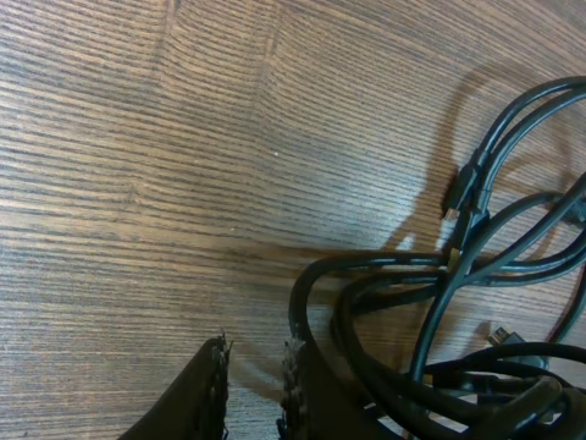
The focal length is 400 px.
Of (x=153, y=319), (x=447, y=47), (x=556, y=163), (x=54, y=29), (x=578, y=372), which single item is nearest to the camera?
(x=54, y=29)

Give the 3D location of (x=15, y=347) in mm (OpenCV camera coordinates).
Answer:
(-89, 41, 118)

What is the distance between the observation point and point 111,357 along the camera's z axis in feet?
0.437

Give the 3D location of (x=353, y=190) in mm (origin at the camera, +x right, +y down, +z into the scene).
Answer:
(25, -13, 169)

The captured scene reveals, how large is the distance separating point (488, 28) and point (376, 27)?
0.064m

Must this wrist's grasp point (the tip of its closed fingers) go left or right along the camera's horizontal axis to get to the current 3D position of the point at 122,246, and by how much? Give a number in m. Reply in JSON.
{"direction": "left", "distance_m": 0.048}

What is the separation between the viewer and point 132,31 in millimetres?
120

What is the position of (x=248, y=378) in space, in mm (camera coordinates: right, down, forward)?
(-18, 65, 161)

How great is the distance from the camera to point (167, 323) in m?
0.141

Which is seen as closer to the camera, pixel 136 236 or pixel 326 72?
pixel 136 236

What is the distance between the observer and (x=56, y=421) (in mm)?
128

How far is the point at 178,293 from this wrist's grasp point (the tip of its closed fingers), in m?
0.057

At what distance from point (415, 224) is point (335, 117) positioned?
6.5cm

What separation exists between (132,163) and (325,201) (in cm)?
7.6

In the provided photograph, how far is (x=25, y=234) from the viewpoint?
4.52 inches

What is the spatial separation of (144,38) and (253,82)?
0.039m

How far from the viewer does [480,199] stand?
19.5 centimetres

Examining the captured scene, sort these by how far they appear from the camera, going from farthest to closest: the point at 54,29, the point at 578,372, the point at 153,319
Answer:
1. the point at 578,372
2. the point at 153,319
3. the point at 54,29

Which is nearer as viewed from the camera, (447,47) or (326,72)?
(326,72)

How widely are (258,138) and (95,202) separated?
0.198 ft

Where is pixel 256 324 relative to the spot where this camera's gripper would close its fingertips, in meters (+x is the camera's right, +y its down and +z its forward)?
(-0.006, 0.008, 0.063)

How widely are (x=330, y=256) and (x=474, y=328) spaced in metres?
0.107

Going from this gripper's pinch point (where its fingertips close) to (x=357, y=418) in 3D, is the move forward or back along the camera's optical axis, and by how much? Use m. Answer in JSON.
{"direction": "back", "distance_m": 0.034}

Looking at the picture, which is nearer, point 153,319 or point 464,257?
point 153,319

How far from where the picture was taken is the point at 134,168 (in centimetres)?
12.7

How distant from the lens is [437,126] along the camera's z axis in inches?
7.28

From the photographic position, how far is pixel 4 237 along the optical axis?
11.2 cm
